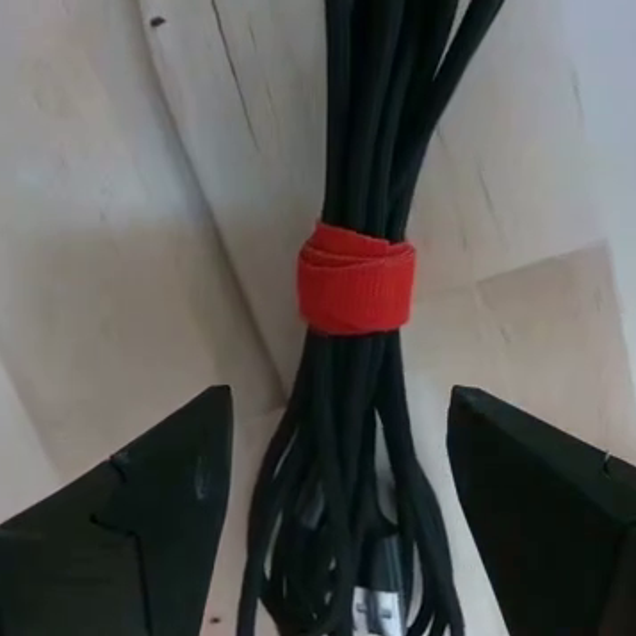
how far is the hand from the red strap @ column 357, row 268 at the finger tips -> 2.9 centimeters
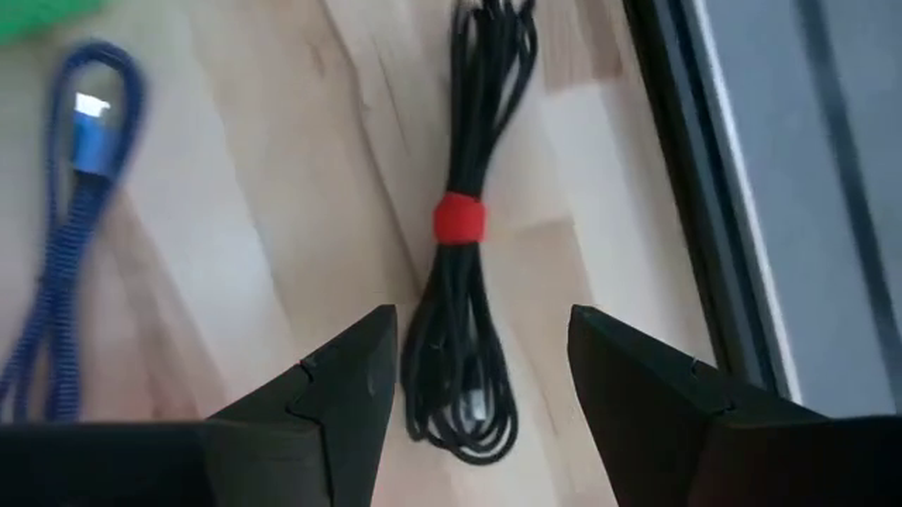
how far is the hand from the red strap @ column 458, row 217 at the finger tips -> 7.6 centimeters
